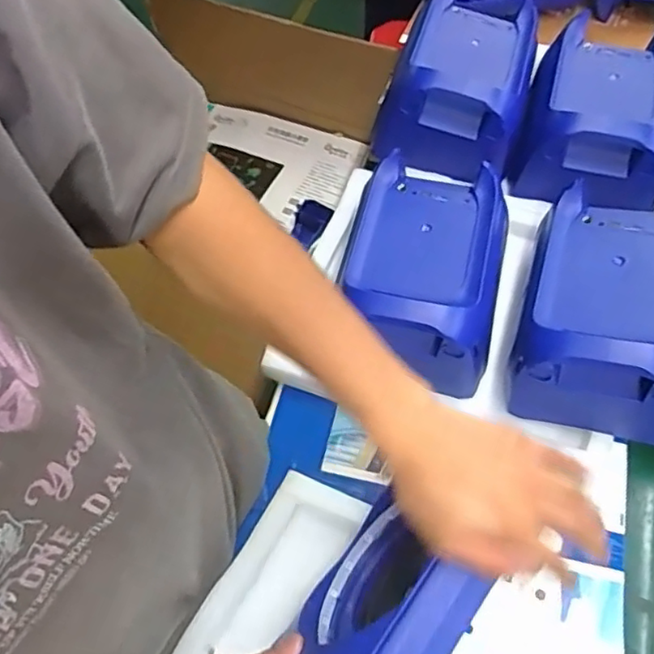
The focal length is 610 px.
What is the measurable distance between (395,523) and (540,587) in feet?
0.502

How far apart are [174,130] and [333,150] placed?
90.9 cm

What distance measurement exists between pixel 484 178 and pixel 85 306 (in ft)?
1.423

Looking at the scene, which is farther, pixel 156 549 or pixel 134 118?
pixel 156 549

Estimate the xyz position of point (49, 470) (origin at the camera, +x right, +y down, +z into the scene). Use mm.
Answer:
(-144, 74, 325)

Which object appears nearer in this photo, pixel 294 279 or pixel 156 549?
pixel 294 279

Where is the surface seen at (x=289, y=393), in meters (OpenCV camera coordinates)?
(-0.040, 0.071, 0.667)

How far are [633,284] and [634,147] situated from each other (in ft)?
0.554

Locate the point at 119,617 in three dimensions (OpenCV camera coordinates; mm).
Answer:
(-139, 195, 420)

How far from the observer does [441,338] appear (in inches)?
21.63

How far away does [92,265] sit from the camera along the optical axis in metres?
0.315

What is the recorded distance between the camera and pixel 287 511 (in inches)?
22.31

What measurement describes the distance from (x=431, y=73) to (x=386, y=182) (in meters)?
0.137

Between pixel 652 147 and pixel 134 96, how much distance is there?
53.5cm

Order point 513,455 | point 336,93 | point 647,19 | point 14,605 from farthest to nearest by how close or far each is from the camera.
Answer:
point 336,93, point 647,19, point 513,455, point 14,605

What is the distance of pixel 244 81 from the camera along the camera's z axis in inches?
47.91

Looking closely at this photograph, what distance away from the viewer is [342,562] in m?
0.532

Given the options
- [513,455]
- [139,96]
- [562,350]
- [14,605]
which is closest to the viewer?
[139,96]

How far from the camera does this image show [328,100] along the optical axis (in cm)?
116.6

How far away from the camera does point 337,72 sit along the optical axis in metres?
1.092

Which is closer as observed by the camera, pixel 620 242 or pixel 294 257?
pixel 294 257

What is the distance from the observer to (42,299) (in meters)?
0.300

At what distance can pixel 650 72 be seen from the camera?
2.302 ft
